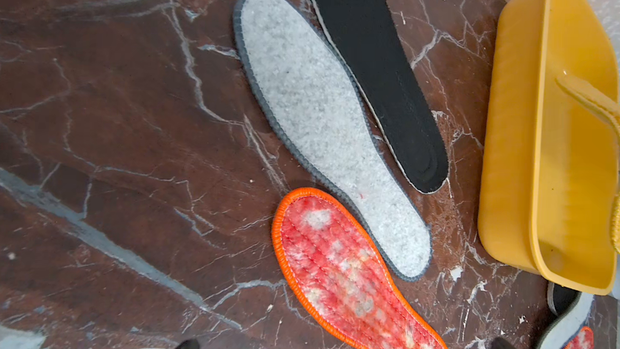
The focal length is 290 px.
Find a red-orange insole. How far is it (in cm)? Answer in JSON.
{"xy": [359, 291], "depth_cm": 23.4}
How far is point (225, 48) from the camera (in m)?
0.193
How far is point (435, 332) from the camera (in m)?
0.282
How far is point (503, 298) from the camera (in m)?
0.363
